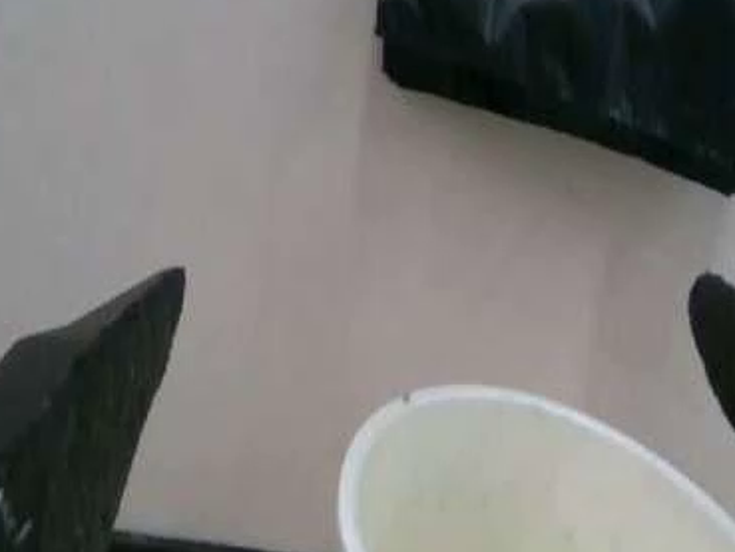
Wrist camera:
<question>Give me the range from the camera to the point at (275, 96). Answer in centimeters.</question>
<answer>Approximately 51.6 centimetres.</answer>
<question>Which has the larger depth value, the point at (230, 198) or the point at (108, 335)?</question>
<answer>The point at (230, 198).</answer>
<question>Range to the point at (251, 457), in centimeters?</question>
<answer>Approximately 60.2 centimetres.</answer>
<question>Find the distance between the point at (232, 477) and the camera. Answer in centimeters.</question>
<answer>Approximately 60.6 centimetres.</answer>
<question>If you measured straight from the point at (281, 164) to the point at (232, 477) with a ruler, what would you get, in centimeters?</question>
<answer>Approximately 23.0 centimetres.</answer>
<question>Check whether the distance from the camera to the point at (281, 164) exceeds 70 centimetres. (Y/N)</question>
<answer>N.</answer>
